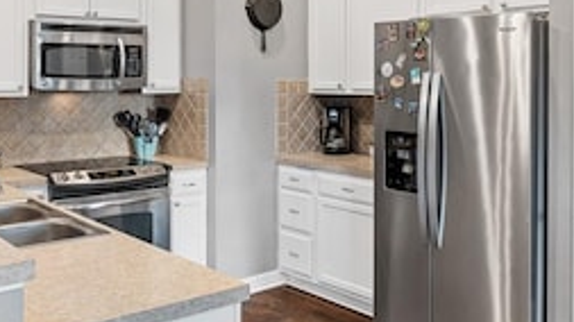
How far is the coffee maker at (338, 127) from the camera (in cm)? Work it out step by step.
Endpoints: (336, 101), (336, 155)
Physical size ≈ 38.2 cm
Size in pixels = 155 − 101 = 54 px
Focal length ≈ 690 px
Distance = focal length × physical size ÷ size in pixels = 690 × 38.2 ÷ 54 = 488.1 cm
